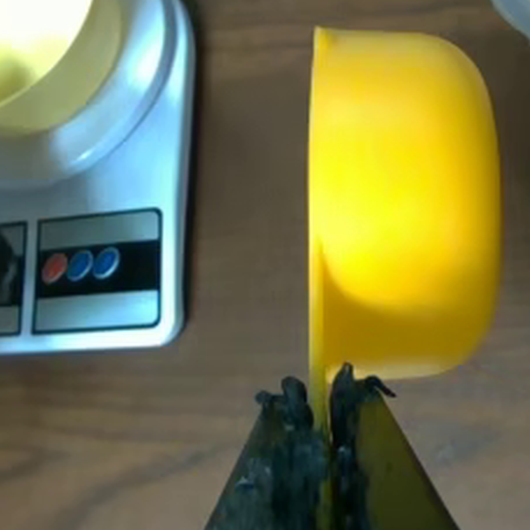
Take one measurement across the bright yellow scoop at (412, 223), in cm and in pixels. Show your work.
Actual span ≈ 2.6 cm
Endpoints: (310, 223), (498, 223)
Span in pixels = 498 − 310 = 188 px
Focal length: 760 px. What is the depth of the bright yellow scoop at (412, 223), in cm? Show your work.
Distance = focal length × actual span ÷ span in pixels = 760 × 2.6 ÷ 188 = 10.5 cm
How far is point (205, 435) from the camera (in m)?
0.326
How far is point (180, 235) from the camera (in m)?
0.350
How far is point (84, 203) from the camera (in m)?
0.363
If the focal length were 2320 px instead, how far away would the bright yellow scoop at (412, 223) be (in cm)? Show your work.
Distance = focal length × actual span ÷ span in pixels = 2320 × 2.6 ÷ 188 = 32.1 cm
